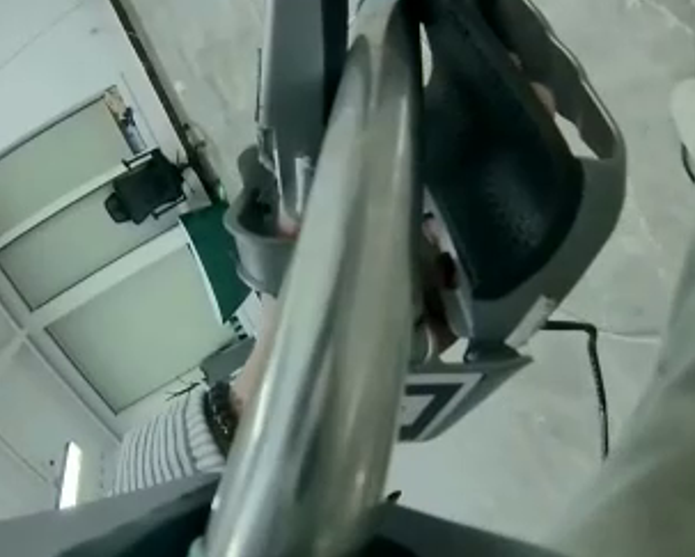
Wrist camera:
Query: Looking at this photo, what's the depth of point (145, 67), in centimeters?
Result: Point (145, 67) appears at a camera distance of 279.4 centimeters.
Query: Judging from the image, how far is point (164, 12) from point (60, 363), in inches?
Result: The vector from point (164, 12) to point (60, 363) has a length of 150.4 inches.
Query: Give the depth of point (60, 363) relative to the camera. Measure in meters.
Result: From the viewpoint of this photo, point (60, 363) is 3.074 meters away.
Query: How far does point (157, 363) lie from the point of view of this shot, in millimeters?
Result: In camera coordinates, point (157, 363) has a depth of 3793 millimeters.
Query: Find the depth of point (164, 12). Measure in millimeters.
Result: Relative to the camera, point (164, 12) sits at a depth of 1898 millimeters.
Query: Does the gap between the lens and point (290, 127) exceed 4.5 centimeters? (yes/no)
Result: yes
